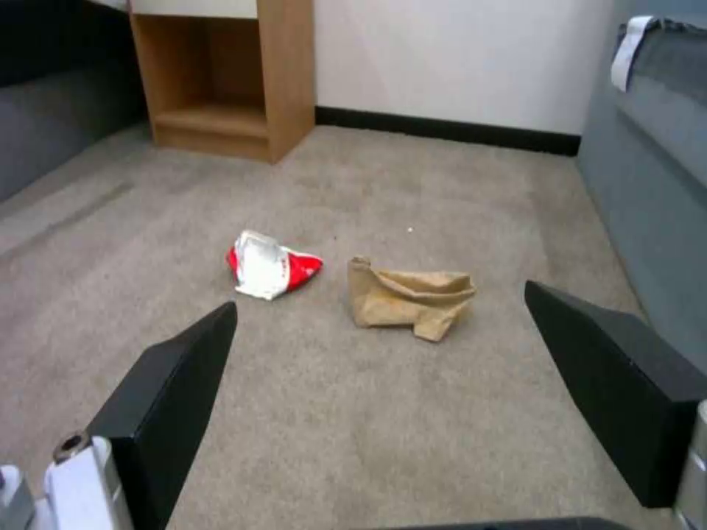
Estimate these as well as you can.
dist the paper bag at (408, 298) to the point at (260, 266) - 10 in
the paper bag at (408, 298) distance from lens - 21 in
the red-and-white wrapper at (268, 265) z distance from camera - 23 in
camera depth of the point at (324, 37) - 45 in
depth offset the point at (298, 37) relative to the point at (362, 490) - 26 in
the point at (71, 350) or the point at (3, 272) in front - the point at (71, 350)
